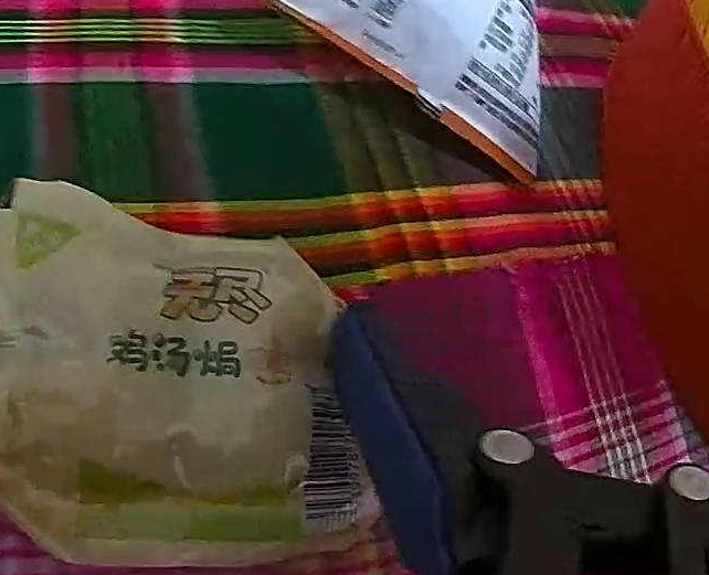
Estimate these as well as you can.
### depth from camera for the spot at pixel (299, 179)
159 mm

### How much farther into the scene does the spot at pixel (552, 139) lie than the pale green snack packet at (144, 428)?
94 mm

### Camera-to-spot at pixel (260, 435) range?
111 mm

### Tell me if the spot at pixel (495, 191) is nearer to the camera than 100 mm. Yes or no?
no

